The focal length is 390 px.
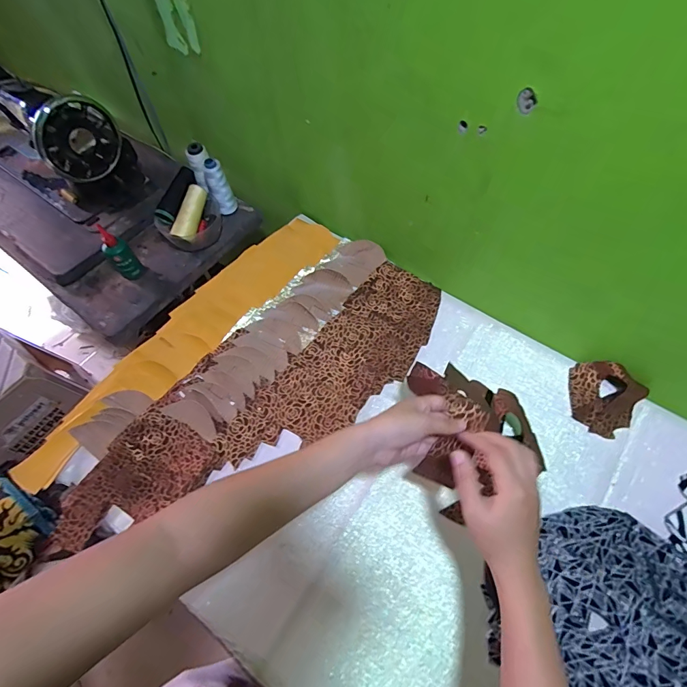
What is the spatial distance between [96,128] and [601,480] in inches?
40.11

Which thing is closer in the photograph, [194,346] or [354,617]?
[354,617]

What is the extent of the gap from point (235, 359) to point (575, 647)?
57.9cm

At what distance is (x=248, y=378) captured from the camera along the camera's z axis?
0.62 m

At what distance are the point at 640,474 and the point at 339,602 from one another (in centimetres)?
44.4

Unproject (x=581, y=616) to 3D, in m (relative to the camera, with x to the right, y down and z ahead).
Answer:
(0.275, 0.316, 0.449)

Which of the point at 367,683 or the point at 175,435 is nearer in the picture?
the point at 367,683

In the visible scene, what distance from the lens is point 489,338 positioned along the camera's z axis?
64.9cm

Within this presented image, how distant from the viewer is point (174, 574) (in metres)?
0.29

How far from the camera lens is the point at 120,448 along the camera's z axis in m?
0.57

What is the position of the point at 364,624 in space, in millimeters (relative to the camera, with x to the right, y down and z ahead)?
(26, 341, 471)

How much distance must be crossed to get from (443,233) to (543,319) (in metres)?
0.21

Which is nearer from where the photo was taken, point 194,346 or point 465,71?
point 465,71

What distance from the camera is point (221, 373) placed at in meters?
0.63

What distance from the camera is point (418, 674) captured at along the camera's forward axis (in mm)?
446

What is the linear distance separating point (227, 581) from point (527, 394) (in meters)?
0.50

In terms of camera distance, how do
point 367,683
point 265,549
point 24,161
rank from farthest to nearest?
point 24,161 > point 265,549 > point 367,683

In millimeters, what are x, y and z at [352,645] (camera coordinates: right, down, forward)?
(10, 360, 462)

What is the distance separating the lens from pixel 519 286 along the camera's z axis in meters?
0.59

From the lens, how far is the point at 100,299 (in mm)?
739

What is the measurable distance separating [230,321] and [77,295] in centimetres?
31.2

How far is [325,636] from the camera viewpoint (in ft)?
1.53

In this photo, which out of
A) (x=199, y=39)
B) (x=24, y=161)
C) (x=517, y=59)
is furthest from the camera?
(x=24, y=161)
